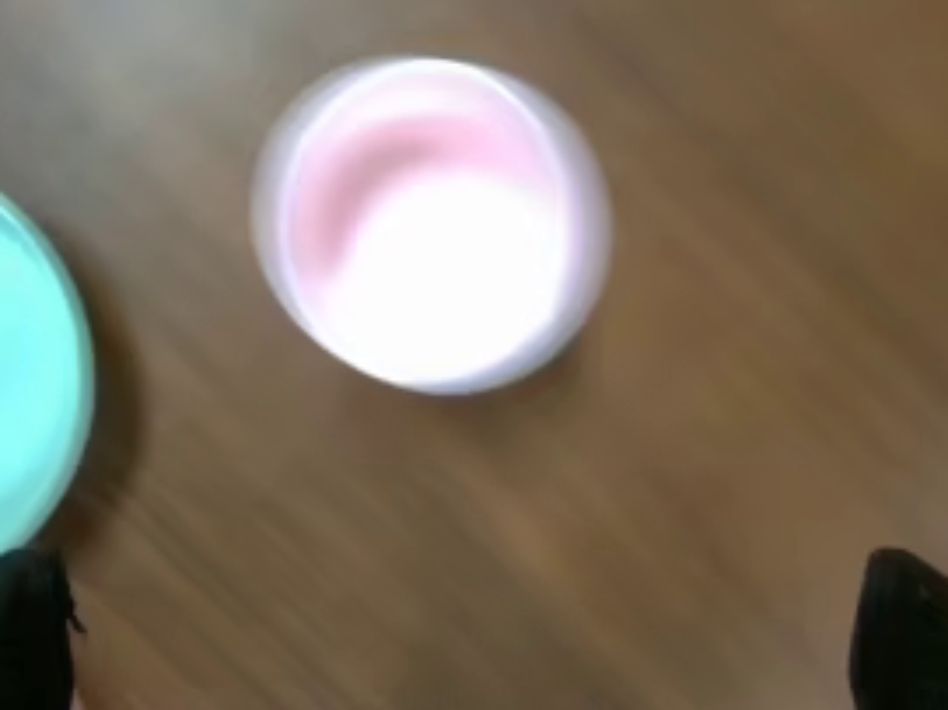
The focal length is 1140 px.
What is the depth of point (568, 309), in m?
0.351
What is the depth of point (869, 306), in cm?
36.1
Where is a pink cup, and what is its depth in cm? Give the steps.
Position in the image: (425, 197)
Opposite edges: (257, 227), (606, 227)
Apparent size = 606 - 257 = 349 px
Physical size: about 10.7 cm
Depth = focal length * physical size / apparent size = 1140 * 10.7 / 349 = 35.0 cm
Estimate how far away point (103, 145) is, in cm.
34.0
